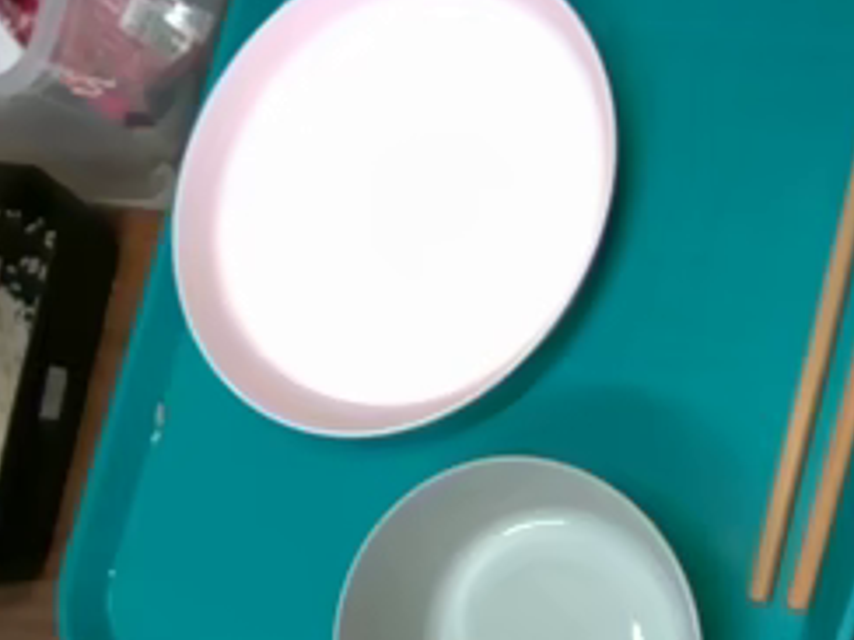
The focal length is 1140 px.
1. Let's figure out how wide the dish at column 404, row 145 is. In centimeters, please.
around 18.4 centimeters
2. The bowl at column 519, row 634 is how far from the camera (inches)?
around 15.2 inches
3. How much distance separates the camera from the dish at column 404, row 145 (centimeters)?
around 43.2 centimeters
